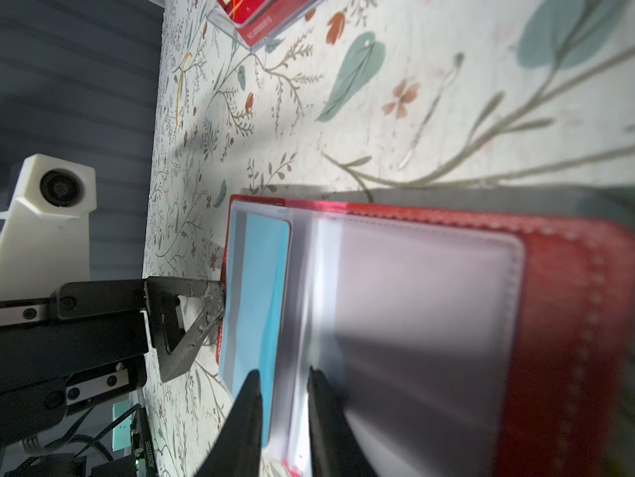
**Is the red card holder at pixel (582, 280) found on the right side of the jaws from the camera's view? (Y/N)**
Y

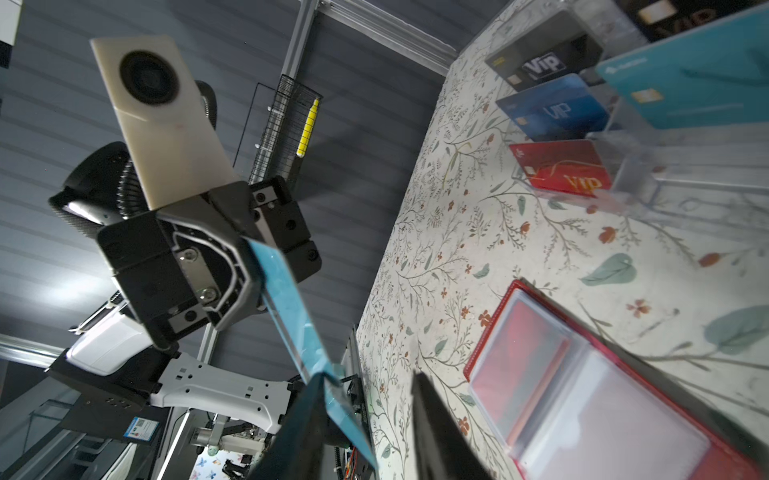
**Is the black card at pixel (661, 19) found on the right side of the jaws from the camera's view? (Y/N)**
Y

